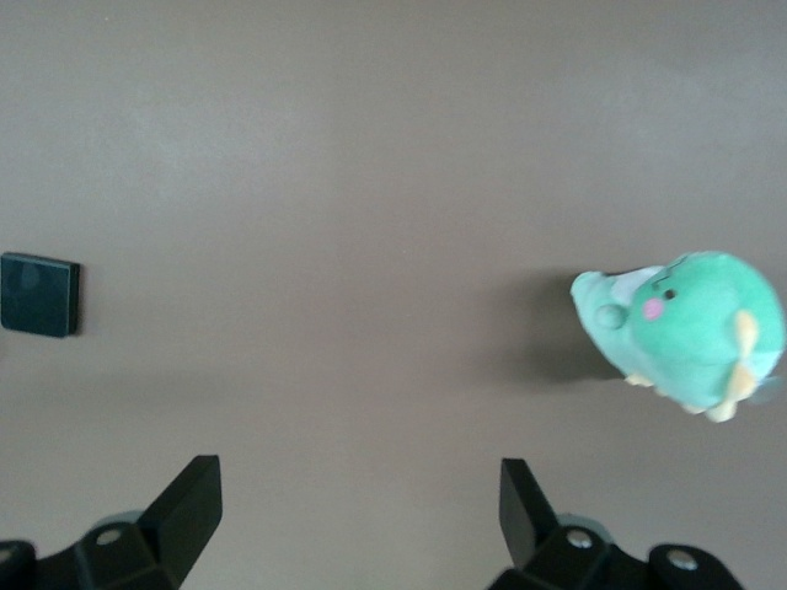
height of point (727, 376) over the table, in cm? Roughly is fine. Roughly 18cm
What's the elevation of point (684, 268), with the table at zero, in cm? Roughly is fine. Roughly 14cm
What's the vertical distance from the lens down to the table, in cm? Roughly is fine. Roughly 51cm
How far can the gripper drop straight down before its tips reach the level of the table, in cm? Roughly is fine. Roughly 36cm
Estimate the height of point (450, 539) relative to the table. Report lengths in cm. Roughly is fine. Roughly 0cm
